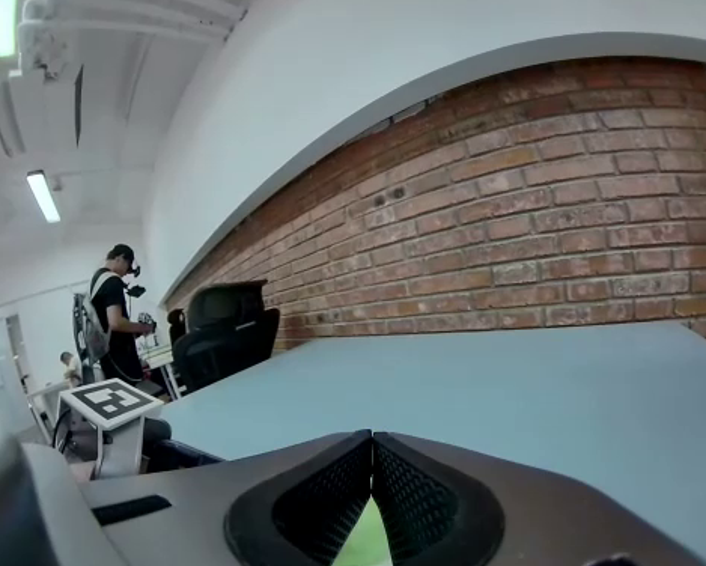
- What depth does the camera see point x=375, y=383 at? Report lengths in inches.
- Roughly 16.3 inches.
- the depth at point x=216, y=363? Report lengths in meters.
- 0.726 meters.
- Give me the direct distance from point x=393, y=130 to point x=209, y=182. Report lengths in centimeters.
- It comes to 107.6 centimeters.
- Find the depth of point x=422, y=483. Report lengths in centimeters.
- 5.8 centimeters.
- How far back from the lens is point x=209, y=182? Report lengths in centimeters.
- Its depth is about 117.6 centimeters.
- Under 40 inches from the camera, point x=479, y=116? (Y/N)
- Y
